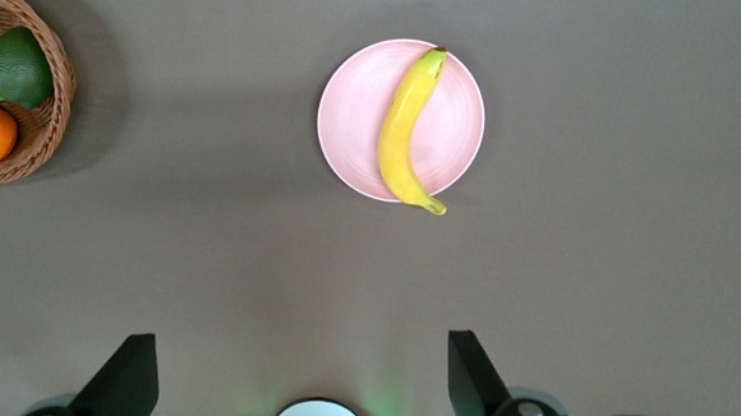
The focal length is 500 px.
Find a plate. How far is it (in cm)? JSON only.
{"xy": [355, 100], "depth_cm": 60.2}
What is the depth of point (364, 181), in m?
0.626
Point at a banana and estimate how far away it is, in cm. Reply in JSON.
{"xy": [422, 78], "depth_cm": 56.1}
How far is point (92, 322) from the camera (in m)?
0.715
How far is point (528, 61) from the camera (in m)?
0.592
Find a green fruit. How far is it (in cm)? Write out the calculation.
Location: (18, 65)
Edge pixels: (0, 36), (37, 104)
Size in the image = sqrt((37 - 0)^2 + (104 - 36)^2) = 77 px
Actual size ≈ 8.1 cm
Depth = focal length * actual size / size in the image = 500 * 8.1 / 77 = 52.6 cm
